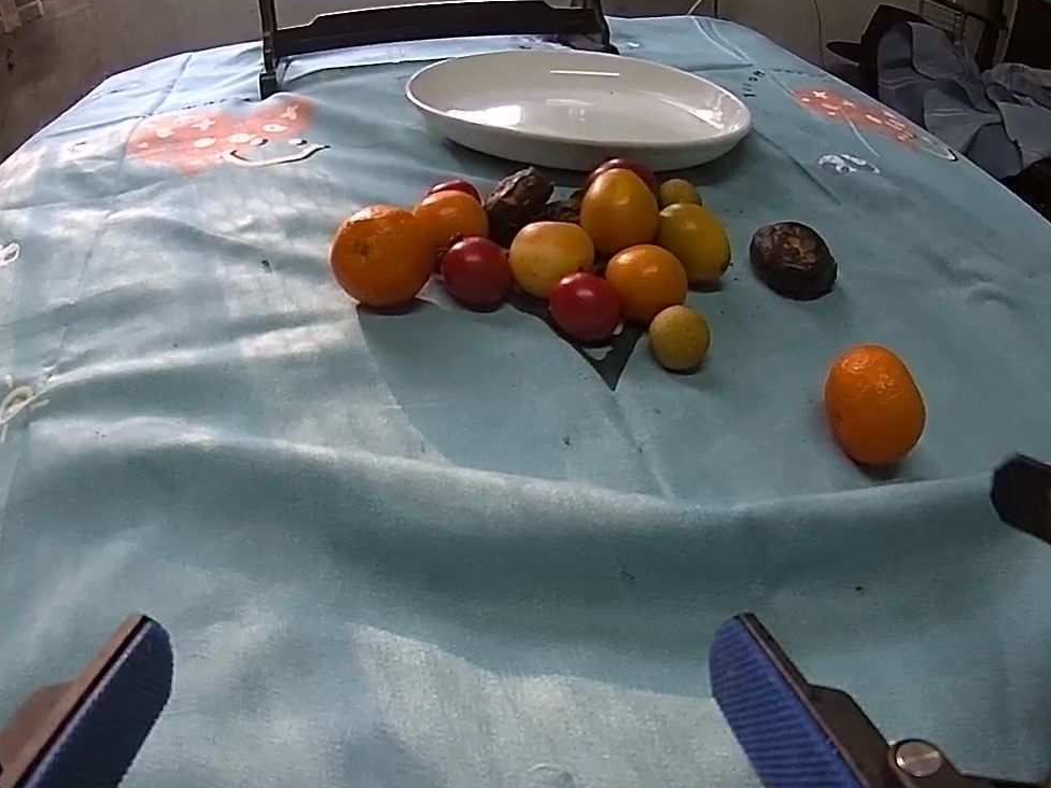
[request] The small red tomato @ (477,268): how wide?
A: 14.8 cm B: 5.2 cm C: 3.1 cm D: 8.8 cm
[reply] C
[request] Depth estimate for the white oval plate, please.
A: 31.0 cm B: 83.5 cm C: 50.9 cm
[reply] C
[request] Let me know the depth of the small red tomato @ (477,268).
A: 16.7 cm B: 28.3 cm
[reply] B
